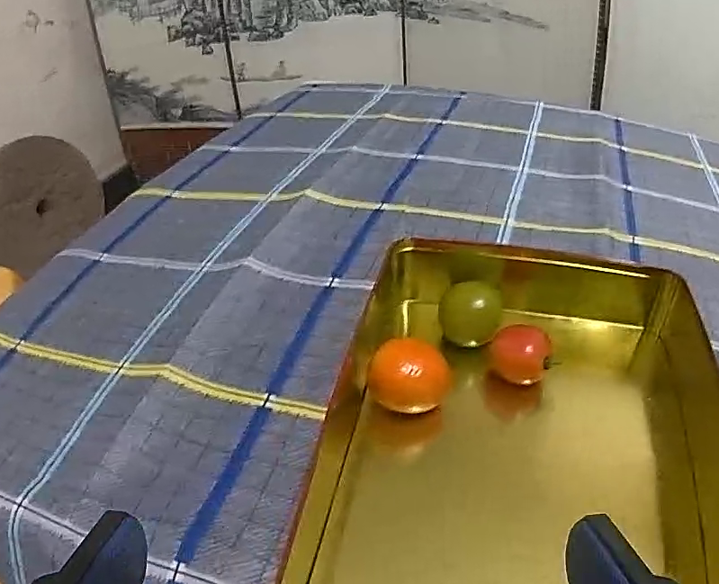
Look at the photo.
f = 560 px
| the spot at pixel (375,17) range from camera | 1194 mm. |
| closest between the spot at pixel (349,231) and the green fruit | The green fruit. |
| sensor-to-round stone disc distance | 1394 mm. |
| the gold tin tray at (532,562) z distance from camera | 205 mm. |
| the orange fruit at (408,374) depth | 258 mm. |
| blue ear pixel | Not in the image. |
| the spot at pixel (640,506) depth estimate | 221 mm. |
